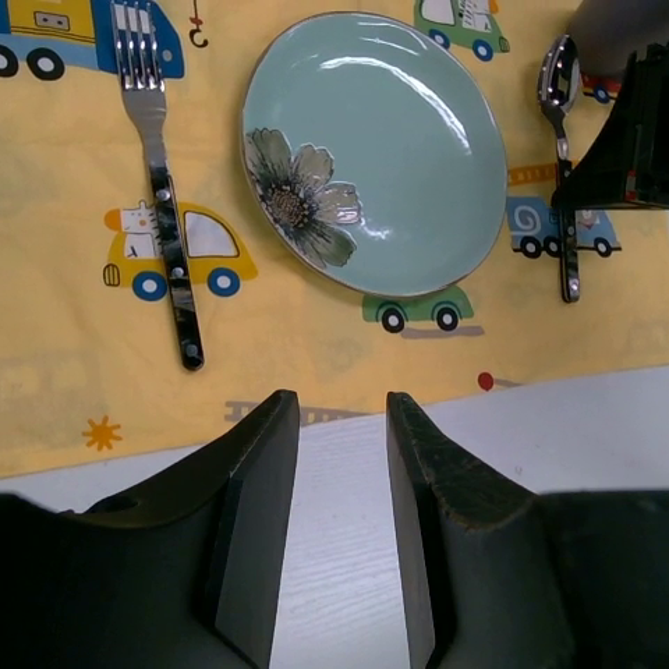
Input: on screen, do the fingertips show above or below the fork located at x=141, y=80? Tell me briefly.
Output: In the picture, the fingertips are below the fork located at x=141, y=80.
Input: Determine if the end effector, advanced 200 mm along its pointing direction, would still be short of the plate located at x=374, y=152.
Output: yes
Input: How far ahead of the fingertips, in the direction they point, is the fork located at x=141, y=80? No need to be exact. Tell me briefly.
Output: It's 246 mm.
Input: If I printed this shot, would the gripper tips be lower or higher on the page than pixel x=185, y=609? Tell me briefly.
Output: The gripper tips are higher in the shot.
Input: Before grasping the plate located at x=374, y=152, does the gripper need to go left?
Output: no
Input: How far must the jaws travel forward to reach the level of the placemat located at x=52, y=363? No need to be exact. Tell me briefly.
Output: 96 mm from the fingertips.
